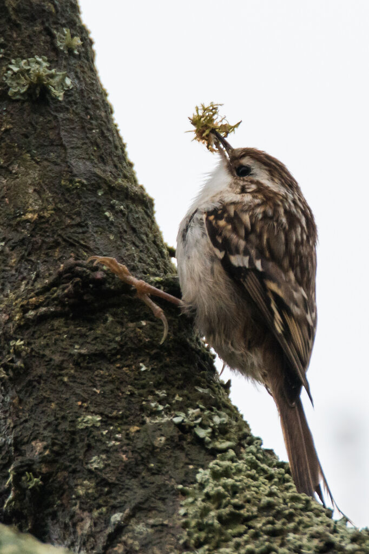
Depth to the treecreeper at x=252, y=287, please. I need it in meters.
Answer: Roughly 0.281 m.
